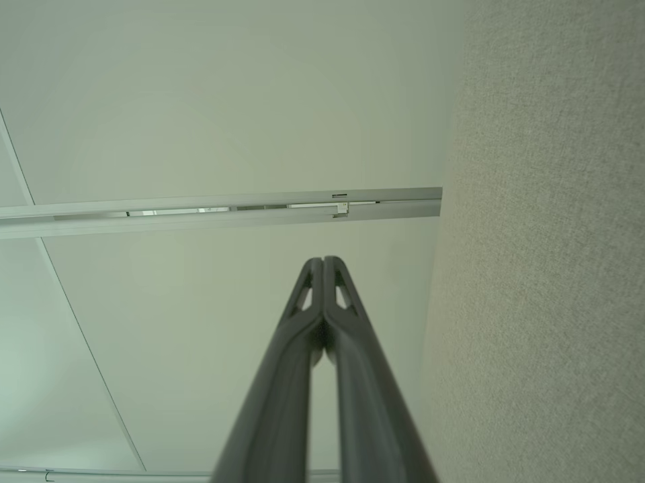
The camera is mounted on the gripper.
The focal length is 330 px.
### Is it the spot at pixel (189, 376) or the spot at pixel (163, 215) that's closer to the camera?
spot at pixel (163, 215)

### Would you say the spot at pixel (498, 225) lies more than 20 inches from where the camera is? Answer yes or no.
No.

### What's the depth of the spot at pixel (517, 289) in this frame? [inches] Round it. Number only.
9

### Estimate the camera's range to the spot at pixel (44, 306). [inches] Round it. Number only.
33

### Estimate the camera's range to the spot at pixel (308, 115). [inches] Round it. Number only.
27

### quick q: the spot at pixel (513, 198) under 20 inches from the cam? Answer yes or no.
Yes.

